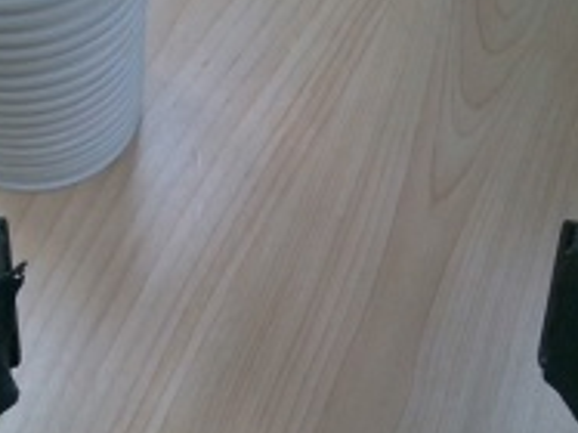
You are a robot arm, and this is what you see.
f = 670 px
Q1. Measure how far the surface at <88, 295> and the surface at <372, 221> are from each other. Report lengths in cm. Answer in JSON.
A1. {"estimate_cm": 9.7}

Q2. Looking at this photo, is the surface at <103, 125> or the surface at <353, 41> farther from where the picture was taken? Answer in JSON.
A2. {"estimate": "surface at <353, 41>"}

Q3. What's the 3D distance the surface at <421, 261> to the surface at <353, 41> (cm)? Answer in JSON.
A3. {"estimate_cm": 9.1}

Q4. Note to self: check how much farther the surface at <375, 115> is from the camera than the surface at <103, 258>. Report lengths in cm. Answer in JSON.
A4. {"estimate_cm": 4.9}

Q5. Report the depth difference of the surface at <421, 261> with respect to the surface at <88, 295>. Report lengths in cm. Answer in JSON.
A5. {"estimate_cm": 3.2}

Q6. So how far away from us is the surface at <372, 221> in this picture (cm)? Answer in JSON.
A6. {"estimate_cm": 23.0}

